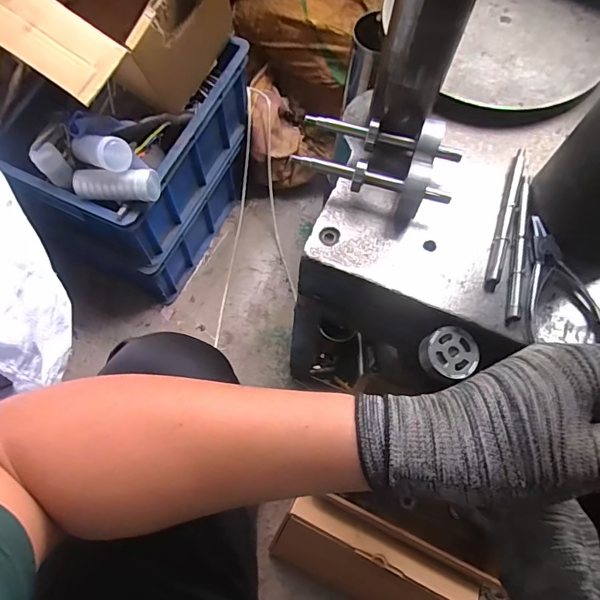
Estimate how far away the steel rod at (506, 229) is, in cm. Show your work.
Opposite edges: (521, 150), (489, 292)
Physical span ≈ 14.8 cm
Span in pixels = √((521 - 489)² + (292 - 150)²) = 146 px
Focal length ≈ 440 px
Distance from the camera = focal length × physical span / span in pixels = 440 × 14.8 / 146 = 44.6 cm
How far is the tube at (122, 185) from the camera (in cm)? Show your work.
Opposite edges: (72, 186), (160, 185)
Physical span ≈ 12.9 cm
Span in pixels = √((160 - 72)² + (186 - 185)²) = 88 px
Distance from the camera = focal length × physical span / span in pixels = 440 × 12.9 / 88 = 64.5 cm
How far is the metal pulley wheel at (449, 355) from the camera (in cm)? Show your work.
Opposite edges: (418, 355), (480, 355)
Physical span ≈ 6.1 cm
Span in pixels = 480 - 418 = 62 px
Distance from the camera = focal length × physical span / span in pixels = 440 × 6.1 / 62 = 43.3 cm
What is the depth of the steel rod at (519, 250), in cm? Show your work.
Opposite edges: (526, 175), (512, 324)
Physical span ≈ 14.8 cm
Span in pixels = √((526 - 512)² + (324 - 175)²) = 150 px
Distance from the camera = focal length × physical span / span in pixels = 440 × 14.8 / 150 = 43.4 cm
